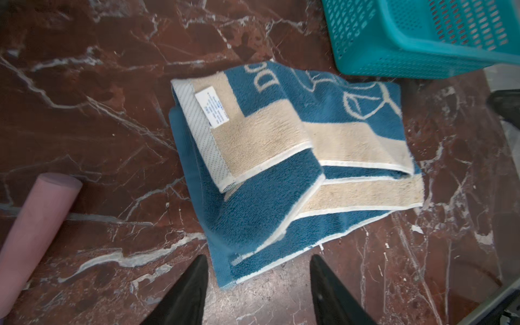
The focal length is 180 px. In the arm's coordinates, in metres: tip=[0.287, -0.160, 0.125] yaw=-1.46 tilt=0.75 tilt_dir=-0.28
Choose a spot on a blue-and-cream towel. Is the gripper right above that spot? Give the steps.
Blue-and-cream towel: pixel (306, 168)
Going straight down, the gripper lands at: (228, 240)
Gap right in the picture: about 0.061 m
Gap up in the picture: about 0.059 m
Picture right, in the arm's axes = (cos(yaw), sin(yaw)) = (cos(-1.46), sin(-1.46)) = (0.111, -0.994)
Picture up, in the arm's axes = (-sin(yaw), cos(yaw)) = (0.994, 0.111)
Move = gap right * picture right + gap up * picture up = 0.061 * (0.111, -0.994) + 0.059 * (0.994, 0.111) = (0.065, -0.054) m
Target = tip + move = (0.287, -0.160) + (0.065, -0.054) = (0.352, -0.214) m
Length of the move = sqrt(0.065^2 + (-0.054)^2) = 0.085 m
Lined up (within 0.02 m)? 0.085 >= 0.02, so no
